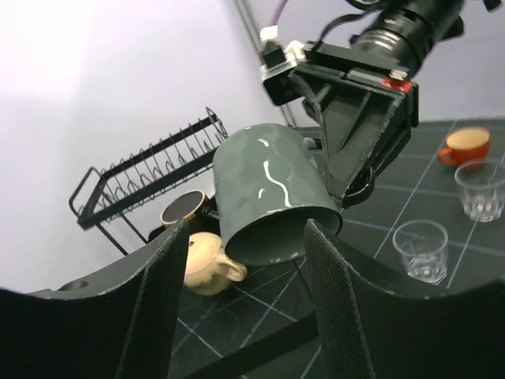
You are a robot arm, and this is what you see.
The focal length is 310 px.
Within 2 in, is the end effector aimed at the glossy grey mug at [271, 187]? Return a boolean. true
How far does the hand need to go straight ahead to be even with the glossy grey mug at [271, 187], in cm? The glossy grey mug at [271, 187]: 5.1 cm.
